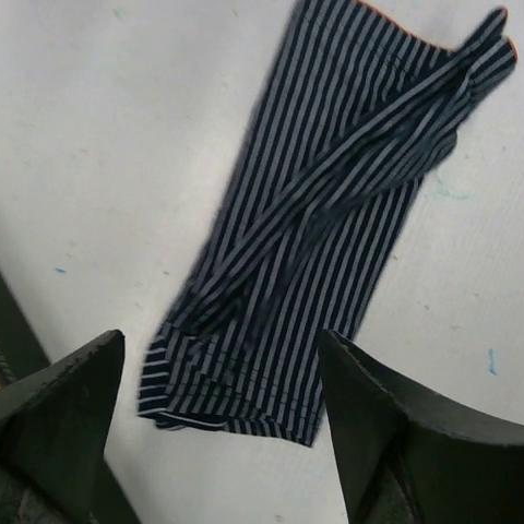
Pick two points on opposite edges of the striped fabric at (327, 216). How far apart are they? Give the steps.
Actual size ≈ 26.1 cm
Edge pixels: (235, 431), (406, 33)
Size in the image = √((406 - 235)² + (431 - 33)²) = 433 px
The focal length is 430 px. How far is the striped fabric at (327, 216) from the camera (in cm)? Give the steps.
Distance = focal length × actual size / size in the image = 430 × 26.1 / 433 = 25.9 cm
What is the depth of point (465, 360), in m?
0.262
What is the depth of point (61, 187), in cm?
25.6
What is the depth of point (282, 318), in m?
0.253
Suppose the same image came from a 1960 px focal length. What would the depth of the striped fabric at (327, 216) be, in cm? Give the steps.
Distance = focal length × actual size / size in the image = 1960 × 26.1 / 433 = 118.1 cm
